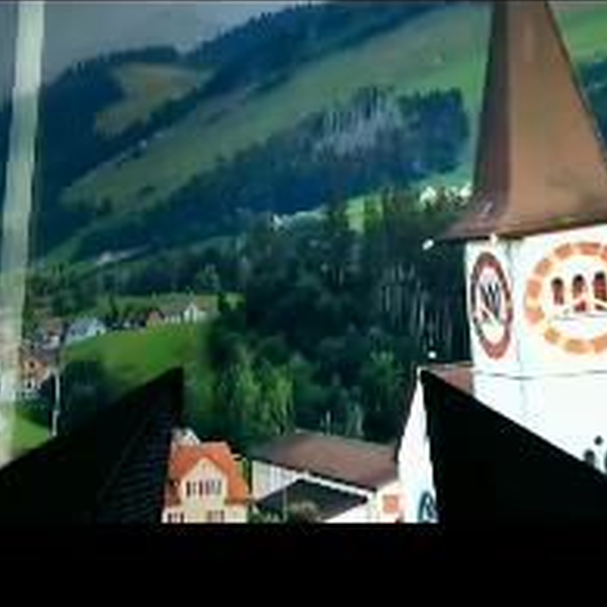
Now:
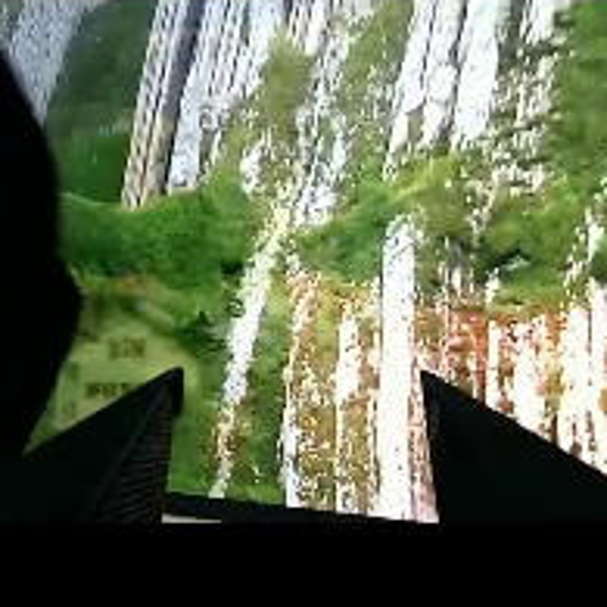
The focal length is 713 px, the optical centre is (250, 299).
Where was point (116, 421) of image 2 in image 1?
on the gripper
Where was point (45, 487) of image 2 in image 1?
on the gripper
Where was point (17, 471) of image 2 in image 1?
on the gripper
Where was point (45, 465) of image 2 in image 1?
on the gripper
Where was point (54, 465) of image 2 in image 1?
on the gripper
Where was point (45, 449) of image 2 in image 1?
on the gripper
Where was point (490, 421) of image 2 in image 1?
on the gripper
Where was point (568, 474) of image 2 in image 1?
on the gripper
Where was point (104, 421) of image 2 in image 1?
on the gripper
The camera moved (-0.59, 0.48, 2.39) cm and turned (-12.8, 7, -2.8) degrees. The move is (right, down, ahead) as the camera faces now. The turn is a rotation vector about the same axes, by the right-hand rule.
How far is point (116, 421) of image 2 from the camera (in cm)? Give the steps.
Same point in image 1: it moves with the camera, so can't triangulate
Depth by eye ≈ 13.9 cm
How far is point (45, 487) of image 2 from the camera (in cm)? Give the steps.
Same point in image 1: it moves with the camera, so can't triangulate
Depth by eye ≈ 11.2 cm
